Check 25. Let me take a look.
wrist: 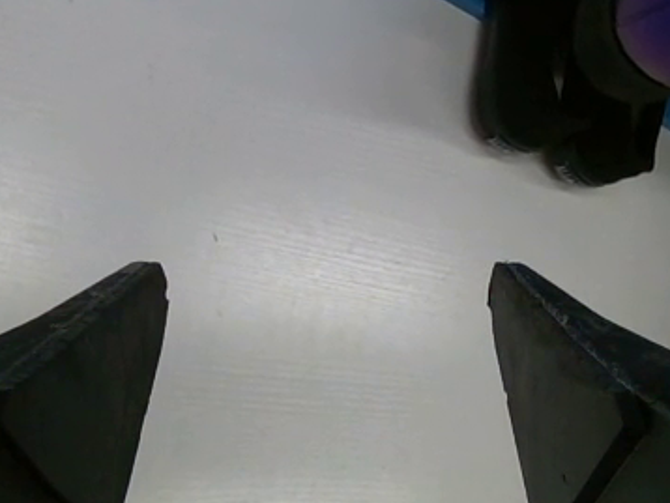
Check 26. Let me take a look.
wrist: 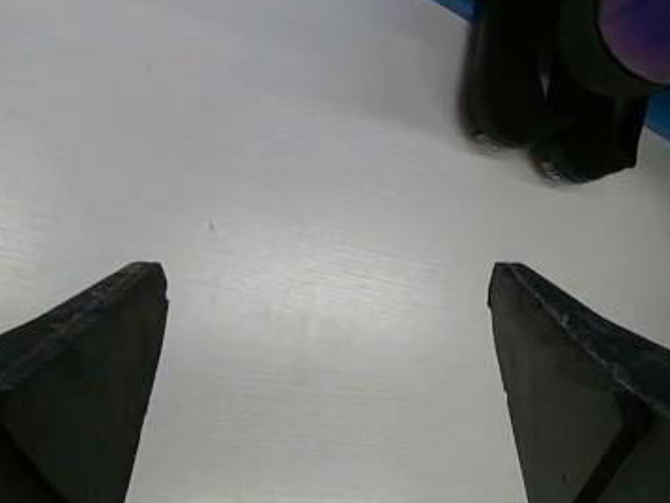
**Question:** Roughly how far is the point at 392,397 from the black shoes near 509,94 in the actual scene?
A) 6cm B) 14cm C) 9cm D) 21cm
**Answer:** D

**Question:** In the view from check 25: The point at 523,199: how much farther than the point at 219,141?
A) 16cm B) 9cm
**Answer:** B

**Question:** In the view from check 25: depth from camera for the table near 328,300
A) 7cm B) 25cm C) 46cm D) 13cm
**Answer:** C

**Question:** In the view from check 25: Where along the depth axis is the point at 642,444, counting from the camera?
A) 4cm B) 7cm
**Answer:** B

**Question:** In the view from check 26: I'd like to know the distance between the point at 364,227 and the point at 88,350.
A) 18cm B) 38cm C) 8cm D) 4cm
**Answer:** B

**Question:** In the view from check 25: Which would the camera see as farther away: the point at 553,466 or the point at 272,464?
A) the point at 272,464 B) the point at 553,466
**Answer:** A

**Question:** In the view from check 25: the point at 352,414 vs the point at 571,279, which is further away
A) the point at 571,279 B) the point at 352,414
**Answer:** A

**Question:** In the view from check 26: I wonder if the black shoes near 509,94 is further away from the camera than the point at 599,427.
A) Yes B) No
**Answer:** A

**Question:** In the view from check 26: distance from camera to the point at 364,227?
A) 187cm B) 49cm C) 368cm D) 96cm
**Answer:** B

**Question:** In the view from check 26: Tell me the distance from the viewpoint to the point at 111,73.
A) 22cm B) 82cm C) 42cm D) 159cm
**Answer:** C

